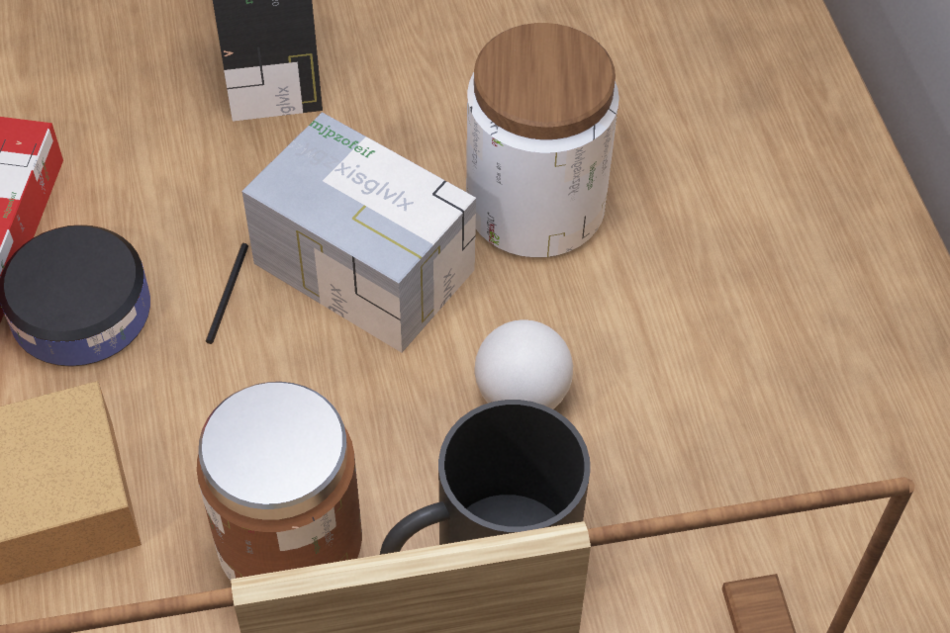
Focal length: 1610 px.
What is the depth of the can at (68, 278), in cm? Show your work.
True size ≈ 8.7 cm
Edges: (50, 231), (101, 359)
Apparent size = √((101 - 50)² + (359 - 231)²) = 138 px
Distance from the camera = focal length × true size / apparent size = 1610 × 8.7 / 138 = 101.5 cm
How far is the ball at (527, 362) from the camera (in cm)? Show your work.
True size ≈ 5.4 cm
Edges: (476, 358), (572, 367)
Apparent size = √((572 - 476)² + (367 - 358)²) = 96 px
Distance from the camera = focal length × true size / apparent size = 1610 × 5.4 / 96 = 90.6 cm
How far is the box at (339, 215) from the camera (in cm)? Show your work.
True size ≈ 13.8 cm
Edges: (263, 169), (458, 287)
Apparent size = √((458 - 263)² + (287 - 169)²) = 228 px
Distance from the camera = focal length × true size / apparent size = 1610 × 13.8 / 228 = 97.4 cm
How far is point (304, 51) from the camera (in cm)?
102.8
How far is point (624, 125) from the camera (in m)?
1.073
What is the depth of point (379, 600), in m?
0.609
